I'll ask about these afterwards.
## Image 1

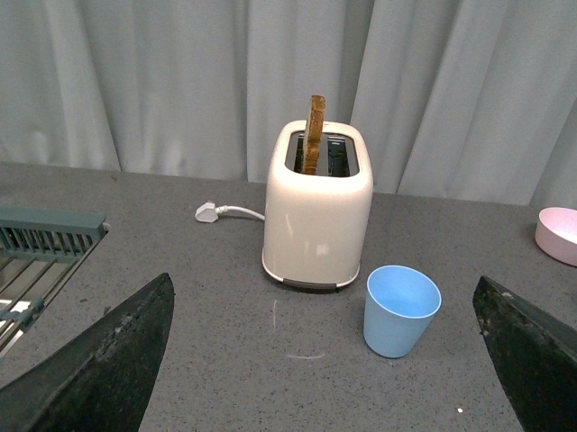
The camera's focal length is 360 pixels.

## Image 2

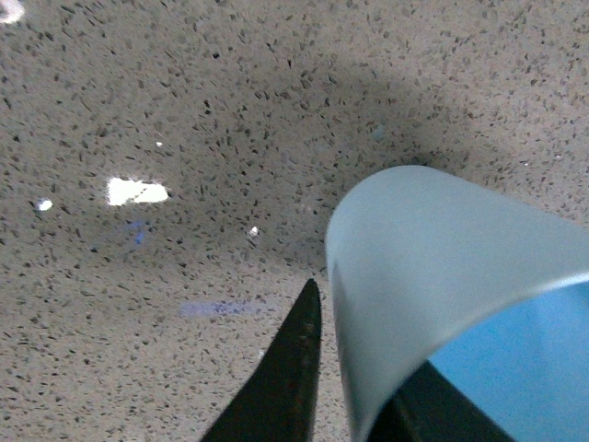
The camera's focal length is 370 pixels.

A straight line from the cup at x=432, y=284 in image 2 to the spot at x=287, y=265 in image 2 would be 8.4 centimetres long.
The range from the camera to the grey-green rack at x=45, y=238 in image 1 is 60.2 centimetres.
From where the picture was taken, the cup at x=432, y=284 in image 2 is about 6.9 centimetres away.
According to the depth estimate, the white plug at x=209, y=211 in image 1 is 60.5 centimetres from the camera.
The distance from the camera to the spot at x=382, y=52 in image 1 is 58.2 centimetres.
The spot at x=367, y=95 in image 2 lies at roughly 13.4 centimetres from the camera.
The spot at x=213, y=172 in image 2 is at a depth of 13.1 centimetres.
